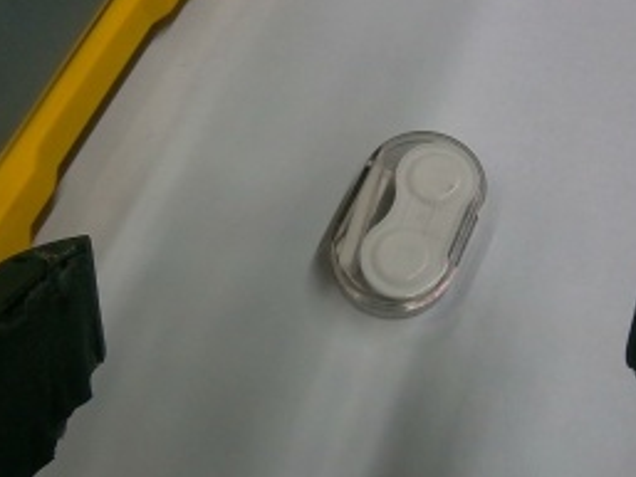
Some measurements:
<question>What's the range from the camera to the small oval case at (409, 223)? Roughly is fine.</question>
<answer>17 cm.</answer>
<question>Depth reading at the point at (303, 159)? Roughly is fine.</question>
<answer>21 cm.</answer>
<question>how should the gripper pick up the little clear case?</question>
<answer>gently, across its narrower width</answer>
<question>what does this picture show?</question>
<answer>a small clear oval case with a white two-lidded contact lens holder inside sits on a pale surface, with part of a yellow-edged object in the top left corner and dark gripper fingers at the sides.</answer>
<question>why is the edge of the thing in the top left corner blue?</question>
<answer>it's not blue, it's yellow</answer>
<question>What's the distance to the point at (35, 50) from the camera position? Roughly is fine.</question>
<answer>20 cm.</answer>
